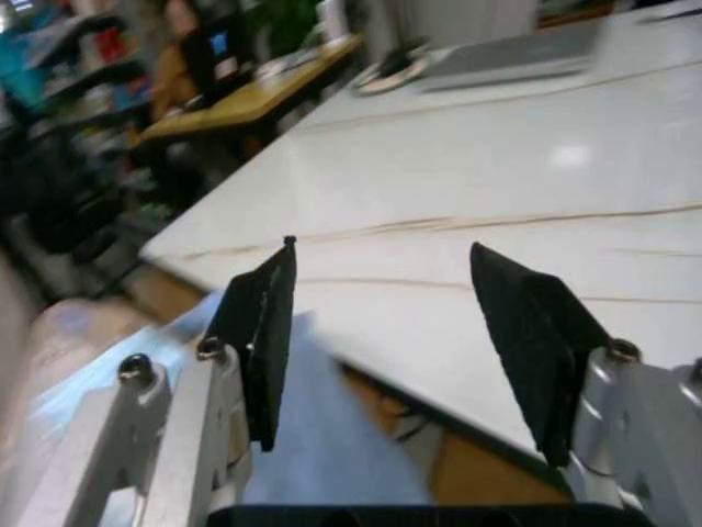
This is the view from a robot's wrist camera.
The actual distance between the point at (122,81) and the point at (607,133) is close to 115.6 inches.
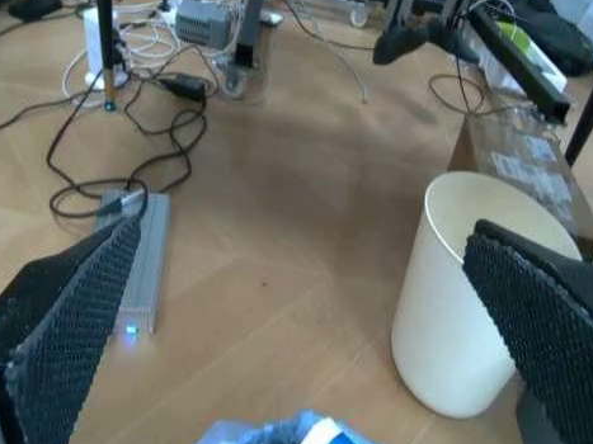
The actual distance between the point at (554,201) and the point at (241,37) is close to 33.1 inches.
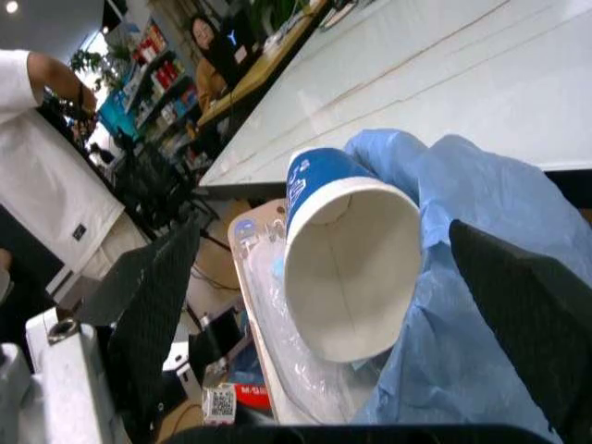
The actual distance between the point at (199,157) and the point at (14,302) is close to 82.5 inches.
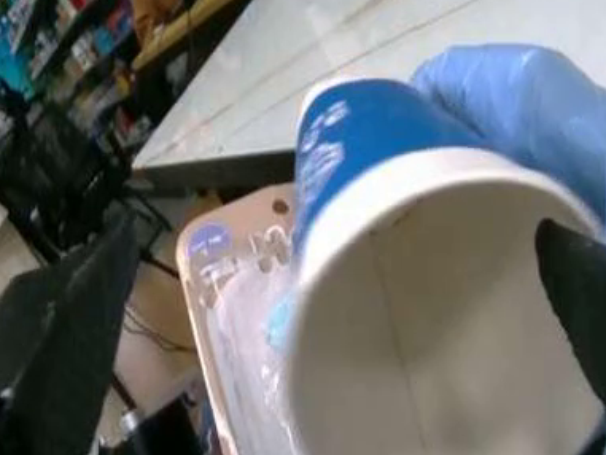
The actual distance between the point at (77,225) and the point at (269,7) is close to 92.1 inches.
